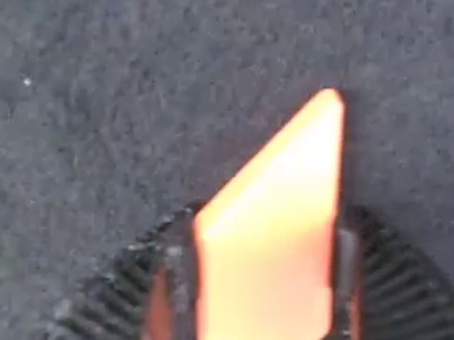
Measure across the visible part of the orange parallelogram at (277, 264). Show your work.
Real span: about 2.4 cm
Opposite edges: (199, 260), (330, 268)
Span in pixels = sqrt((330 - 199)^2 + (268 - 260)^2) = 131 px
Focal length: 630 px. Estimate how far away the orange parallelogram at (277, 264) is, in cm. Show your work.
Depth = focal length * real span / span in pixels = 630 * 2.4 / 131 = 11.5 cm
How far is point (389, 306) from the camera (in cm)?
9.8
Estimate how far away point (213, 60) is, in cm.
10.5
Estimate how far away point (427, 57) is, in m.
0.107
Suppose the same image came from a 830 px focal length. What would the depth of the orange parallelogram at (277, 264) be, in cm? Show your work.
Depth = focal length * real span / span in pixels = 830 * 2.4 / 131 = 15.2 cm
